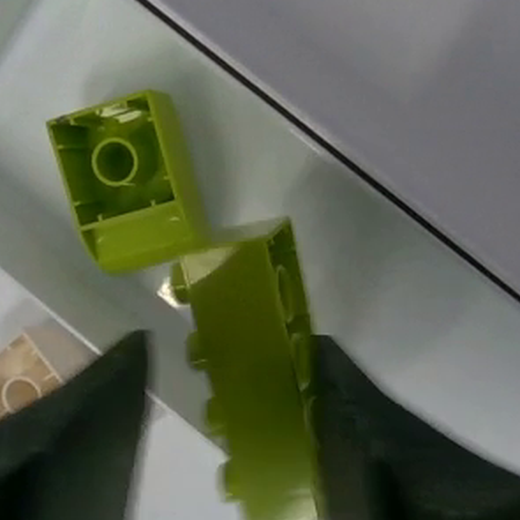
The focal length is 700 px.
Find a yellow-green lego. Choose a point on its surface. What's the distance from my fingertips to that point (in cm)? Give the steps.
Where the fingertips would meet: pixel (229, 352), depth ≈ 14.9 cm
Yellow-green lego: pixel (124, 159), depth ≈ 19.5 cm
Forward = object depth - fingertip depth = 19.5 - 14.9 = 4.6 cm
Right of the fingertips ≈ -3.1 cm
Down from the fingertips ≈ -4.8 cm
Straight-line distance = sqrt(forward^2 + right^2 + down^2) = sqrt(4.6^2 + (-3.1)^2 + (-4.8)^2) = 7.3 cm
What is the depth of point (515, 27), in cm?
18.9
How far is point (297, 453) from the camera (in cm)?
14.6
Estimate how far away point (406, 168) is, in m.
0.20
